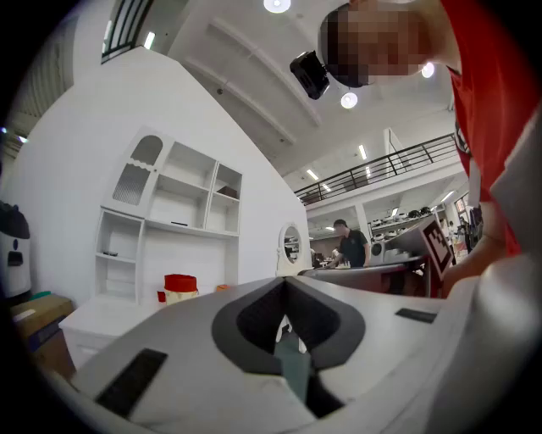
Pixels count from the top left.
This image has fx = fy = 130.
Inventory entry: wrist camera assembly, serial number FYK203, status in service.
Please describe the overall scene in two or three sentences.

The view is a circular fisheye image of a bright, high-ceilinged interior with an upper level bordered by a dark railing. A white shelving unit stands against a white wall on the left, with a cardboard box near the lower left edge. A person in red leans in at the right with the face obscured, while another person in dark clothing stands farther back.

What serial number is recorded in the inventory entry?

FYK203

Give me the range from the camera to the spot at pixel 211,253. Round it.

105 centimetres

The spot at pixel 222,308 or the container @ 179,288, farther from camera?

the container @ 179,288

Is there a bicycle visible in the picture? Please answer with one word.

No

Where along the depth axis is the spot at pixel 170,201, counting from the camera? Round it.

87 centimetres

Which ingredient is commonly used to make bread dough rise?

Yeast

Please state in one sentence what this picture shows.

The picture shows a wide-angle view from a gripper-mounted camera inside a large indoor space, with white shelving against a wall, a person in red nearby and another person in the background.

